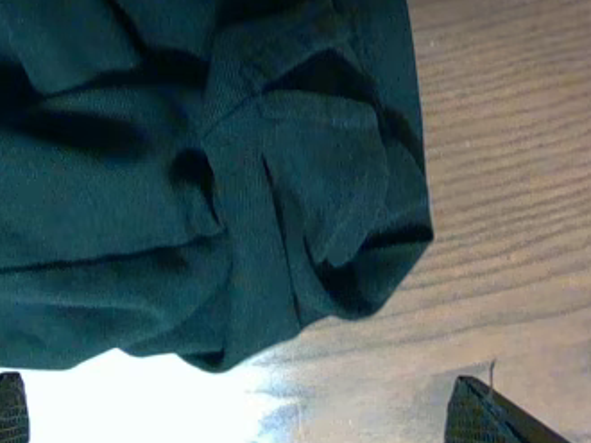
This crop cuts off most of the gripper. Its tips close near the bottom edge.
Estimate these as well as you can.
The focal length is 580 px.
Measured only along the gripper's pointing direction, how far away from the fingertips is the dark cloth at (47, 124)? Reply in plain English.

Moving straight along its axis, the tool tip reaches the level of the dark cloth at (47, 124) after 0.090 meters.

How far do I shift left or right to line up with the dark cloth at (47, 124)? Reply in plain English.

For the fingers to line up with the dark cloth at (47, 124), the hand should shift 0.055 meters left.

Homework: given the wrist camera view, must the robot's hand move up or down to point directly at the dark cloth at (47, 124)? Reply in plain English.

To line up on the dark cloth at (47, 124), the camera view shows the gripper should go up.

